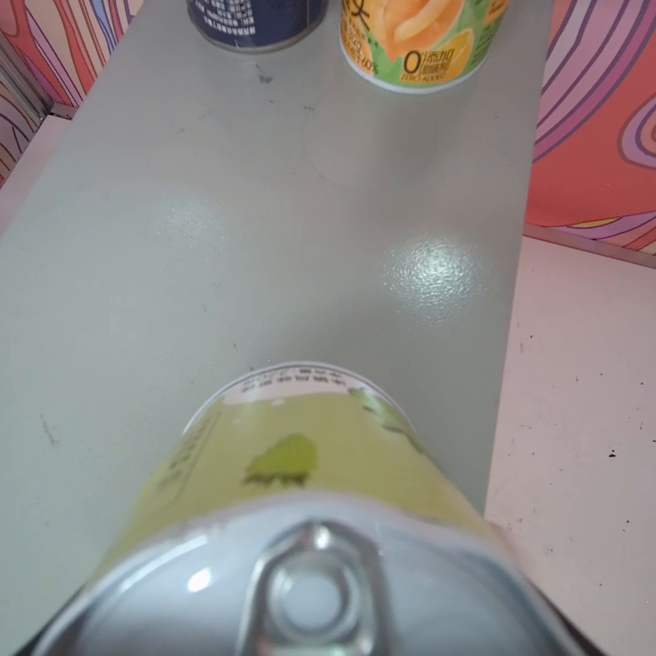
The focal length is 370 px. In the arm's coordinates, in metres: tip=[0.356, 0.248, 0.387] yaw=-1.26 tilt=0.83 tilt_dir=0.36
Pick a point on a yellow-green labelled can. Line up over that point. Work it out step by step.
Yellow-green labelled can: pixel (416, 46)
Spot straight below the gripper: (299, 523)
Gap right in the image ≈ 0.053 m
Gap up in the image ≈ 0.171 m
Image right, in the arm's axes = (cos(yaw), sin(yaw)) = (cos(-1.26), sin(-1.26)) = (0.306, -0.952)
Image up, in the arm's axes = (-sin(yaw), cos(yaw)) = (0.952, 0.306)
Move = gap right * image right + gap up * image up = 0.053 * (0.306, -0.952) + 0.171 * (0.952, 0.306) = (0.179, 0.002) m
New position = tip + move = (0.356, 0.248) + (0.179, 0.002) = (0.535, 0.250) m
Distance to move = sqrt(0.179^2 + 0.002^2) = 0.179 m
Already lined up (within 0.02 m)? 0.179 >= 0.02, so no
